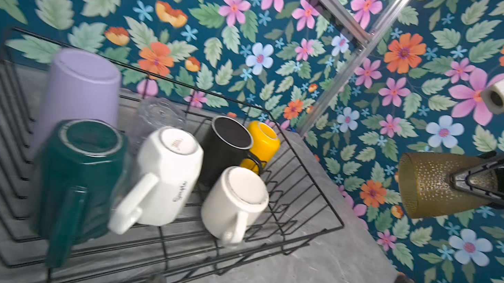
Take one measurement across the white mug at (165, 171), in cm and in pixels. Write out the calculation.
Real span: about 12.5 cm
Edges: (143, 223), (183, 130)
Apparent span = sqrt((183 - 143)^2 + (223 - 130)^2) = 101 px
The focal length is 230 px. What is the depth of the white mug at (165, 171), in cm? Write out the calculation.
Depth = focal length * real span / apparent span = 230 * 12.5 / 101 = 28.5 cm
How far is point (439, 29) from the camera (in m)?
0.68
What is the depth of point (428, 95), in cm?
69.1
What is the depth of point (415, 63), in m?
0.72
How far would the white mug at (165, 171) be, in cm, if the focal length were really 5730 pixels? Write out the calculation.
Depth = focal length * real span / apparent span = 5730 * 12.5 / 101 = 709.2 cm
